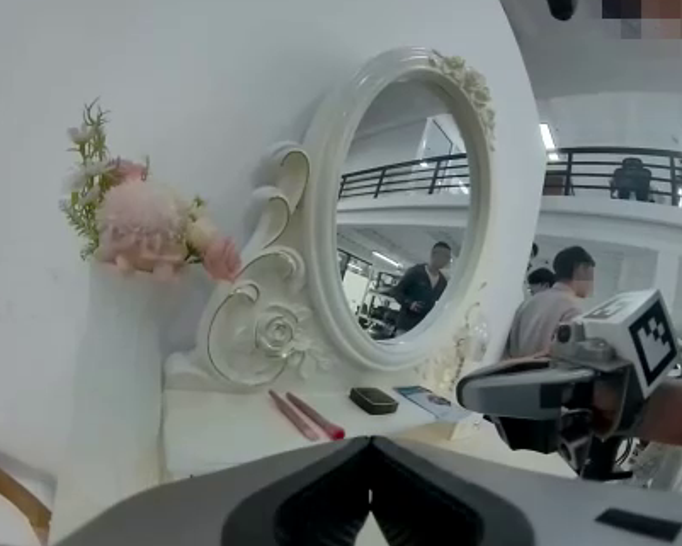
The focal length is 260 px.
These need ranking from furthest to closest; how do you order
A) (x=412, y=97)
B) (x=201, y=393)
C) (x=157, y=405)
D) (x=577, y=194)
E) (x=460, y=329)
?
(x=577, y=194) → (x=460, y=329) → (x=412, y=97) → (x=201, y=393) → (x=157, y=405)

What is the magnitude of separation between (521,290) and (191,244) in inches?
49.83

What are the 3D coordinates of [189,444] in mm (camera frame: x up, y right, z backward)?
(-153, -146, -191)

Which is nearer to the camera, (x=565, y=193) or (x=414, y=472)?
(x=414, y=472)

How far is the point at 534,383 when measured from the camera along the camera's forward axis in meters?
0.142

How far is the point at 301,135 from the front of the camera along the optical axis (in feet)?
1.142

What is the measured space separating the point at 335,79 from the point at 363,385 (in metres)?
0.514

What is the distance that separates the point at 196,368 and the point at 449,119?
0.713 metres

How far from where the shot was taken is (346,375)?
0.420m

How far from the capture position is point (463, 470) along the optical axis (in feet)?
0.189

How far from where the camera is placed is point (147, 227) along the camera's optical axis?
0.169 meters

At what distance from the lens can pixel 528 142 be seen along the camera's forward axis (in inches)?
33.87

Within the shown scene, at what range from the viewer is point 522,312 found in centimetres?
100.1

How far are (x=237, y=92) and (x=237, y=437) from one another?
1.359 feet

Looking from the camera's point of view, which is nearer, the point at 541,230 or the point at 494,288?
the point at 494,288

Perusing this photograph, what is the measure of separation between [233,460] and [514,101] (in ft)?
3.975

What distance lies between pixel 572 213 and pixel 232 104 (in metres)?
3.576

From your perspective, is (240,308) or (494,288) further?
(494,288)

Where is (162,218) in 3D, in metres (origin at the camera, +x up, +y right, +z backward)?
(0.044, -0.136, -0.180)

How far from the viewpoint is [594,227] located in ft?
7.077

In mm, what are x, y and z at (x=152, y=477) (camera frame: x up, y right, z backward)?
(-199, -203, -185)

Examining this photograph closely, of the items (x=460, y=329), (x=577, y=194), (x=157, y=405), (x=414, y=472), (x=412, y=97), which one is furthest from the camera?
(x=577, y=194)

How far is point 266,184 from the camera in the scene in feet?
1.069
